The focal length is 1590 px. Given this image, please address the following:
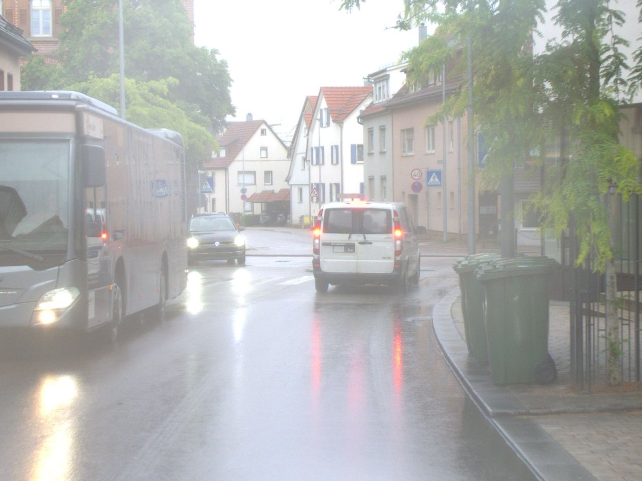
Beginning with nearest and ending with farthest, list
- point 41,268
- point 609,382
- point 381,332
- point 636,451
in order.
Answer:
point 636,451, point 609,382, point 41,268, point 381,332

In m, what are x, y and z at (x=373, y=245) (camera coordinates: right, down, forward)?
(1.03, 0.10, 31.25)

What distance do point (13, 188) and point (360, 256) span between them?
579 inches

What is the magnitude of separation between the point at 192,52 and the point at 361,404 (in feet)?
106

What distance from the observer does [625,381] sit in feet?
43.3

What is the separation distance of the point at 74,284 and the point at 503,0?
632cm

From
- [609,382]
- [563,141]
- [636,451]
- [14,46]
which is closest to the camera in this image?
[636,451]

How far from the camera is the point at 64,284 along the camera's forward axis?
1719cm

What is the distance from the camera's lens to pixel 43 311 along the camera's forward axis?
17.1 metres

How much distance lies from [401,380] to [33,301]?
1507cm

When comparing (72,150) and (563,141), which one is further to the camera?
(72,150)

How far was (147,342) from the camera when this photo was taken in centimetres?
1952

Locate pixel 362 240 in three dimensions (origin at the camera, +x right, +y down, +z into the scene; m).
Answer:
(0.81, 0.00, 31.30)

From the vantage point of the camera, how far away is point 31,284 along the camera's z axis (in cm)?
1713

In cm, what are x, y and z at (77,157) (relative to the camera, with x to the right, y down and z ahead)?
(-268, -91, 1743)

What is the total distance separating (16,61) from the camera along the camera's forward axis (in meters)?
45.6

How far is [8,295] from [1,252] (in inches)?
18.6

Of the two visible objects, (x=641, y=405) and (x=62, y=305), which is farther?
(x=62, y=305)

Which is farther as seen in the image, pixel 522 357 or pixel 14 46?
pixel 14 46

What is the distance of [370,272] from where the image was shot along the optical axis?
31287 millimetres

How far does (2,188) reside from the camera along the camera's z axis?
1718cm

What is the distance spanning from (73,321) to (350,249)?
1446 centimetres

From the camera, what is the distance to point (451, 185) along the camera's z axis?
235 feet
